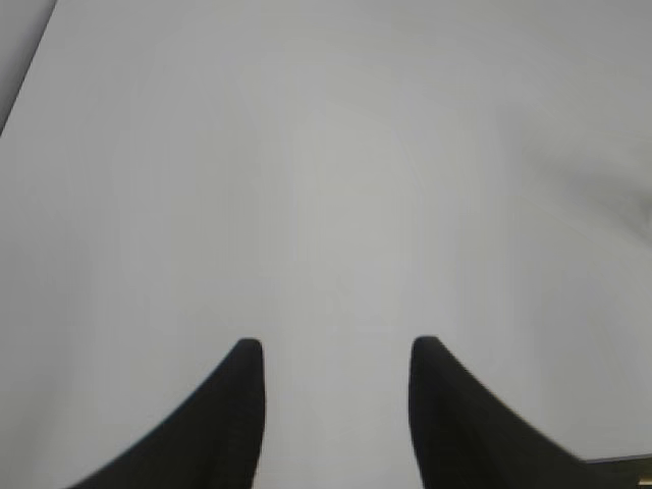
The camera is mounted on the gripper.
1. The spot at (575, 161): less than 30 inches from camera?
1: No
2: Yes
2: Yes
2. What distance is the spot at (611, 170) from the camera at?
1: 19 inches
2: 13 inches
1: 19 inches
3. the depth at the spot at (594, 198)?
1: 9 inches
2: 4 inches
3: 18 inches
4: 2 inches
3: 18 inches
